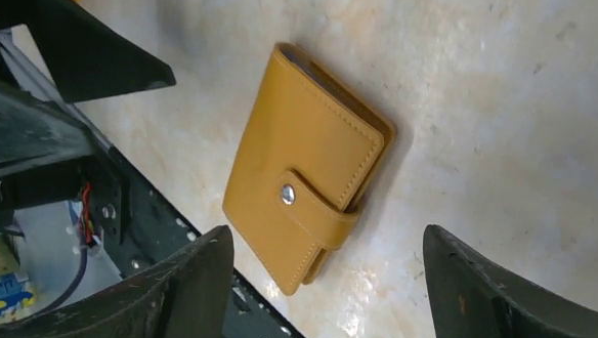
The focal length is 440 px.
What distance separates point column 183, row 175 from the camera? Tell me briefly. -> I'd say 32.9 cm.
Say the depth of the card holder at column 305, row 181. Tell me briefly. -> The card holder at column 305, row 181 sits about 20.6 cm away.
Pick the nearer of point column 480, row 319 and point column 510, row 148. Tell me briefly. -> Point column 480, row 319, I think.
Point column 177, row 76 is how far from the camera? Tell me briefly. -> Somewhere near 30.9 cm.
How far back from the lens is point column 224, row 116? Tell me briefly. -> Roughly 27.6 cm.
